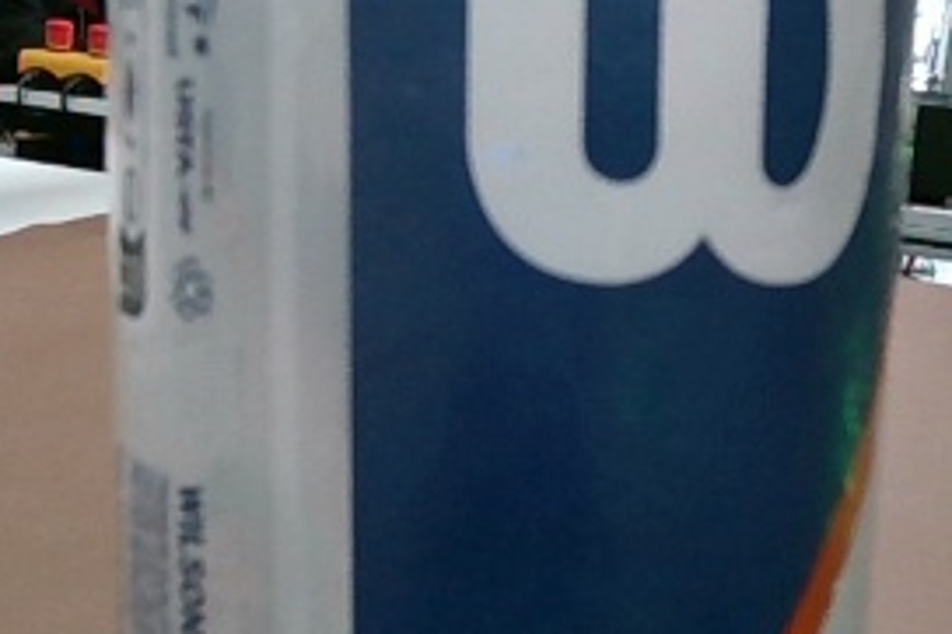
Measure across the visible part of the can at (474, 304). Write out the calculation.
Real size ≈ 5.2 cm
Opposite edges: (117, 304), (890, 304)
Size in pixels = 890 − 117 = 773 px
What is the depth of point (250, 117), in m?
0.080
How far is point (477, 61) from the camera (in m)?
0.077
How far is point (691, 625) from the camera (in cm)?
8.6
